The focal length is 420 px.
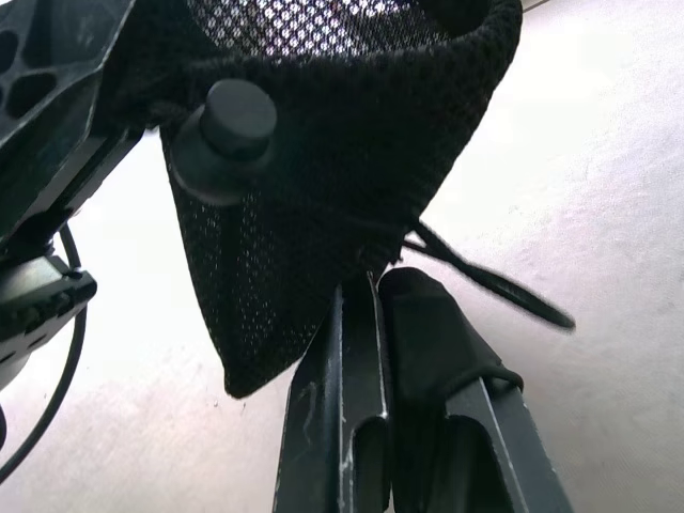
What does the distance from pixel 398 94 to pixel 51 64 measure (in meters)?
0.06

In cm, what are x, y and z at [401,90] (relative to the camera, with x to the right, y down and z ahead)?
(1.1, -2.9, 7.3)

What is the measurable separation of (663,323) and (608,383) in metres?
0.03

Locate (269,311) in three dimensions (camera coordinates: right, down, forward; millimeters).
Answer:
(-16, 14, 106)

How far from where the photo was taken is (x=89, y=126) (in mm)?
68

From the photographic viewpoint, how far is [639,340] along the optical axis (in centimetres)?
13.4

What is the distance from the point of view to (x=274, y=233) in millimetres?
94

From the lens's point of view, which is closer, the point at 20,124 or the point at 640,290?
the point at 20,124

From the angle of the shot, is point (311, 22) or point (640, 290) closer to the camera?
point (311, 22)

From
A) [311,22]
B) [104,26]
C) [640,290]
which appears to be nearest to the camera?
[104,26]

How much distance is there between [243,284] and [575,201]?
0.14 metres

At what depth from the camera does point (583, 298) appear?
0.15 m

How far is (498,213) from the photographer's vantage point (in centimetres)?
19.0

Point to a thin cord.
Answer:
[481, 280]

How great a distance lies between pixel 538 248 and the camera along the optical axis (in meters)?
0.17

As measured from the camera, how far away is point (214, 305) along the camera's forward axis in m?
0.10

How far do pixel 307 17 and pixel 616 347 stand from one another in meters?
0.14

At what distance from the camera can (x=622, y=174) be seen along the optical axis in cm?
16.5
